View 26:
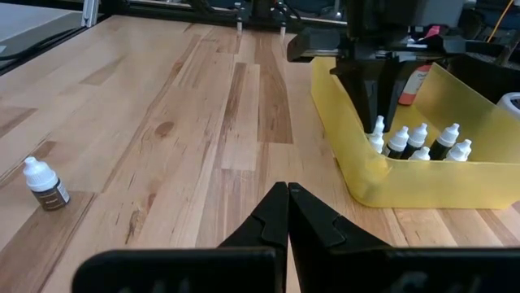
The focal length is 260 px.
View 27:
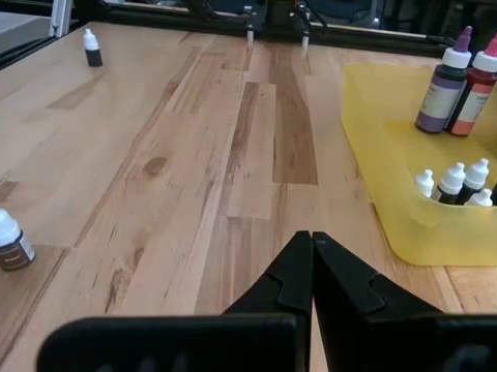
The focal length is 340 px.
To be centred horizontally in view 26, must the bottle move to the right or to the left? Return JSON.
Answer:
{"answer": "right"}
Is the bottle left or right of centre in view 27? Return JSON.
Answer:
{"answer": "right"}
